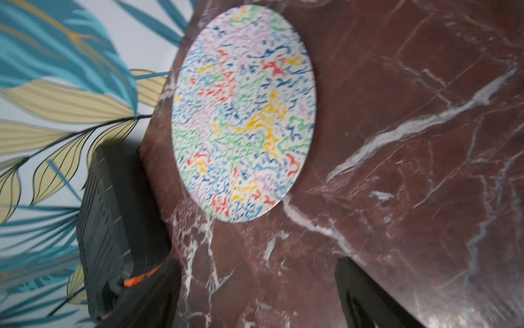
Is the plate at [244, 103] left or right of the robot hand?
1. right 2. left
2
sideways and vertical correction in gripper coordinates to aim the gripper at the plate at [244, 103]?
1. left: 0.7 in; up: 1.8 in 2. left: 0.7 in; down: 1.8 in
1
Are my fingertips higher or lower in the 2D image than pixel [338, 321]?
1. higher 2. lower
1
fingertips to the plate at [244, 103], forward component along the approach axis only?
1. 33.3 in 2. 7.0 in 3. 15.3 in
2
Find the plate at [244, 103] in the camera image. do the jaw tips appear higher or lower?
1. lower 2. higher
1
